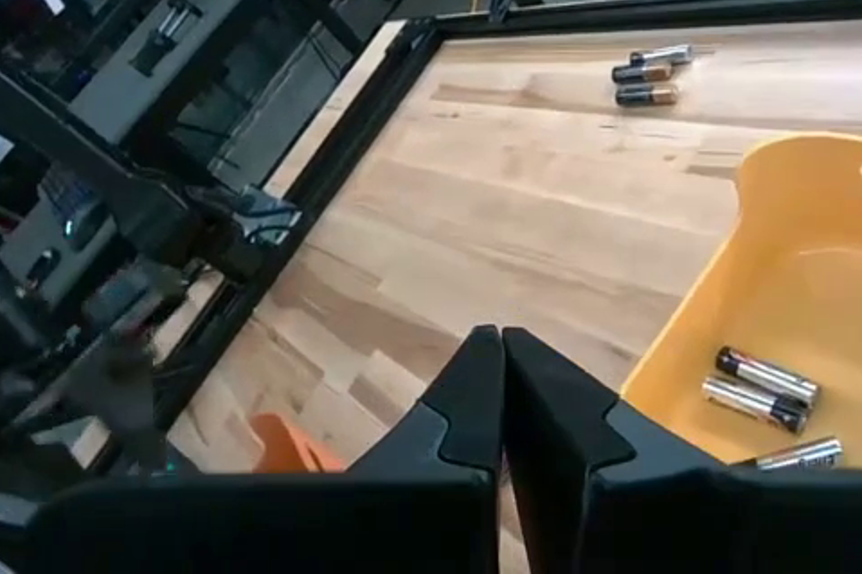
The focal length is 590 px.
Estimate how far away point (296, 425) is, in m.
0.520
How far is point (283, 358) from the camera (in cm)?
58.6
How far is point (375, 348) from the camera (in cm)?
51.1
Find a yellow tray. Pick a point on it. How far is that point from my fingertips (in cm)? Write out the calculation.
Where the fingertips would meet: at (508, 349), depth ≈ 10.9 cm
Yellow tray: at (790, 301), depth ≈ 32.0 cm
Forward = object depth - fingertip depth = 32.0 - 10.9 = 21.1 cm
Right of the fingertips ≈ 17.6 cm
Down from the fingertips ≈ 1.0 cm
Total distance = sqrt(forward^2 + right^2 + down^2) = sqrt(21.1^2 + 17.6^2 + 1.0^2) = 27.5 cm
